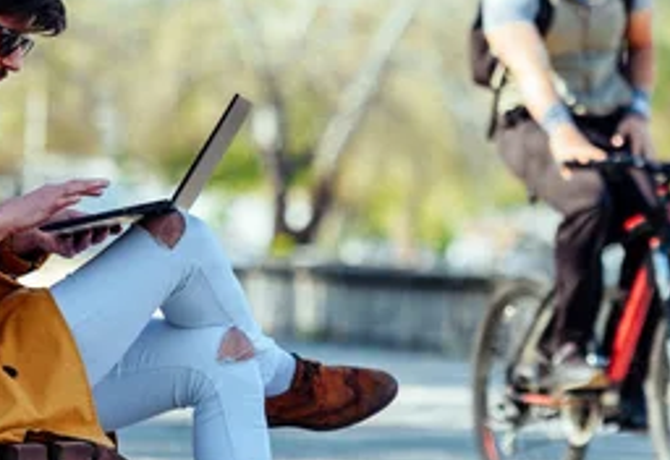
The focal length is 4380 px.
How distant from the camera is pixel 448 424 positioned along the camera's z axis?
19.6 metres

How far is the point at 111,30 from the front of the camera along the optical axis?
7745 cm

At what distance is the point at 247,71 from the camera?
77050 millimetres

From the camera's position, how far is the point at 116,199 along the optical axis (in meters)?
8.99

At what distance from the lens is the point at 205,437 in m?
8.62

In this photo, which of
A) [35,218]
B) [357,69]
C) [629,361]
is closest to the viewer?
[35,218]

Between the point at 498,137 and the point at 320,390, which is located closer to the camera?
the point at 320,390

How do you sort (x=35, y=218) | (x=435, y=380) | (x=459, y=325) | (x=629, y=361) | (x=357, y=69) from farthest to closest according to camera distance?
(x=357, y=69) → (x=459, y=325) → (x=435, y=380) → (x=629, y=361) → (x=35, y=218)

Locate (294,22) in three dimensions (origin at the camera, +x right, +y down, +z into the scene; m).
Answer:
(-0.62, -3.19, 67.23)

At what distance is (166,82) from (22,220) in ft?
228

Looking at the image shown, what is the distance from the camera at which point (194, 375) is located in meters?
8.68

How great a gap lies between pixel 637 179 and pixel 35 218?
552cm

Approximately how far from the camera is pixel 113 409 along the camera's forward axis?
8.88 meters

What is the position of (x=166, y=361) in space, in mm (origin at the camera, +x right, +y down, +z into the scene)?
(-336, 263, 8732)

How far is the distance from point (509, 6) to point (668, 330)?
1220 mm

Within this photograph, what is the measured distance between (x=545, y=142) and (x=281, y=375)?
15.6 ft

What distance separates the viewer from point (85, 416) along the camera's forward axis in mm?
8430

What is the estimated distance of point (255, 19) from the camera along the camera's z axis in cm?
6738

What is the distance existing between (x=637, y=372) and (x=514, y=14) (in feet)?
3.91

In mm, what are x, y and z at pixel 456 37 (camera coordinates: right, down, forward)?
(2043, -3229, 73506)

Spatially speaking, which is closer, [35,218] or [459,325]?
[35,218]

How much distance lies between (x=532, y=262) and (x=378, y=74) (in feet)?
91.3

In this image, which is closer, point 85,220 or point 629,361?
point 85,220
